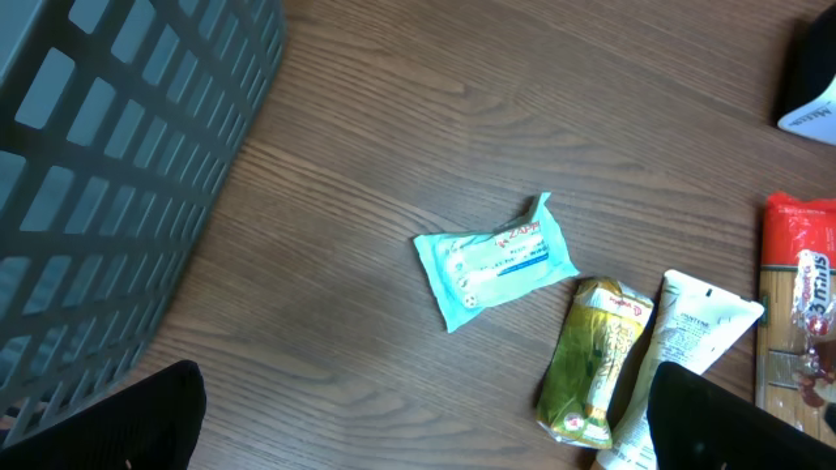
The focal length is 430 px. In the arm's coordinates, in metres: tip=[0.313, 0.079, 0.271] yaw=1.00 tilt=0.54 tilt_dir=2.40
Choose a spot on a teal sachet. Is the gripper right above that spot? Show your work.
Teal sachet: at (497, 259)
Going straight down, the gripper lands at: (385, 300)
Error right in the picture ≈ 0.090 m
Error up in the picture ≈ 0.036 m
Picture right, in the arm's axes = (cos(yaw), sin(yaw)) = (cos(1.00), sin(1.00)) = (0.540, 0.841)
Picture up, in the arm's axes = (-sin(yaw), cos(yaw)) = (-0.841, 0.540)
Move = error right × picture right + error up × picture up = 0.090 × (0.540, 0.841) + 0.036 × (-0.841, 0.540) = (0.018, 0.095) m
New position = tip + move = (0.313, 0.079) + (0.018, 0.095) = (0.331, 0.174) m
Distance to move = √(0.018² + 0.095²) = 0.097 m
Lined up (within 0.02 m)? 0.097 ≥ 0.02, so no
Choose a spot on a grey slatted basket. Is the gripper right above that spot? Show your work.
Grey slatted basket: at (106, 170)
Going straight down, the gripper lands at: (385, 300)
Error right in the picture ≈ -0.127 m
Error up in the picture ≈ 0.068 m
Picture right, in the arm's axes = (cos(yaw), sin(yaw)) = (cos(1.00), sin(1.00)) = (0.540, 0.841)
Picture up, in the arm's axes = (-sin(yaw), cos(yaw)) = (-0.841, 0.540)
Move = error right × picture right + error up × picture up = -0.127 × (0.540, 0.841) + 0.068 × (-0.841, 0.540) = (-0.126, -0.070) m
New position = tip + move = (0.313, 0.079) + (-0.126, -0.070) = (0.187, 0.009) m
Distance to move = √((-0.126)² + (-0.070)²) = 0.144 m
Lined up (within 0.02 m)? 0.144 ≥ 0.02, so no
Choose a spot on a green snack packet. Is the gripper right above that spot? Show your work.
Green snack packet: at (594, 359)
Going straight down, the gripper lands at: (385, 300)
Error right in the picture ≈ 0.169 m
Error up in the picture ≈ -0.045 m
Picture right, in the arm's axes = (cos(yaw), sin(yaw)) = (cos(1.00), sin(1.00)) = (0.540, 0.841)
Picture up, in the arm's axes = (-sin(yaw), cos(yaw)) = (-0.841, 0.540)
Move = error right × picture right + error up × picture up = 0.169 × (0.540, 0.841) + (-0.045) × (-0.841, 0.540) = (0.129, 0.118) m
New position = tip + move = (0.313, 0.079) + (0.129, 0.118) = (0.442, 0.197) m
Distance to move = √(0.129² + 0.118²) = 0.175 m
Lined up (within 0.02 m)? 0.175 ≥ 0.02, so no
